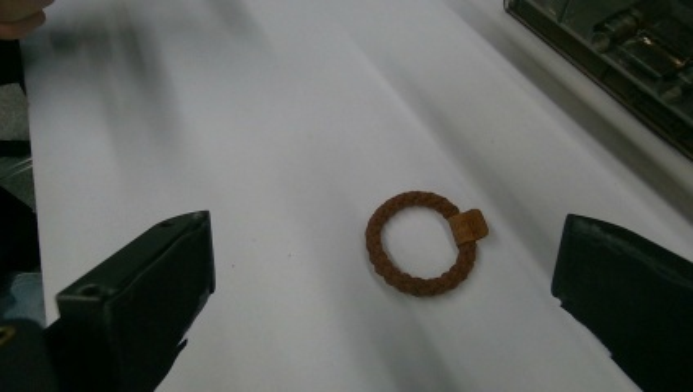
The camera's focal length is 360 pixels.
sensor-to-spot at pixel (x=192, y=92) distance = 24.8 centimetres
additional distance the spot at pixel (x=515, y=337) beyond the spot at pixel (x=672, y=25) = 5.0 centimetres
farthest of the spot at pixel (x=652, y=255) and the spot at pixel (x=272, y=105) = the spot at pixel (x=272, y=105)
